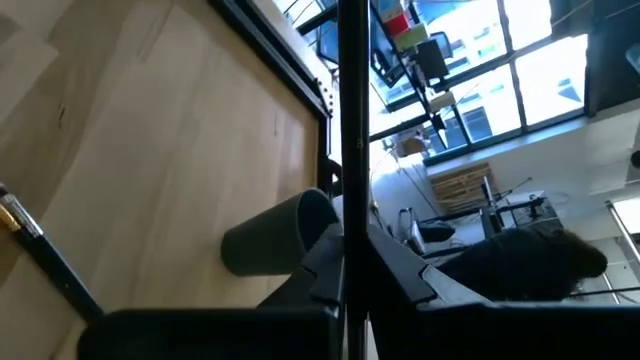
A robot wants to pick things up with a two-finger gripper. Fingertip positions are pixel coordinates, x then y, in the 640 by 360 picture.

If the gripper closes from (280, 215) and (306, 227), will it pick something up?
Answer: No

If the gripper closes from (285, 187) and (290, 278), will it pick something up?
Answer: Yes

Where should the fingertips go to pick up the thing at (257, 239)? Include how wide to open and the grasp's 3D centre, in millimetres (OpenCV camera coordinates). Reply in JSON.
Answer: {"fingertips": [[264, 205], [318, 235]], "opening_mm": 86, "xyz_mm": [-32, 42, 321]}

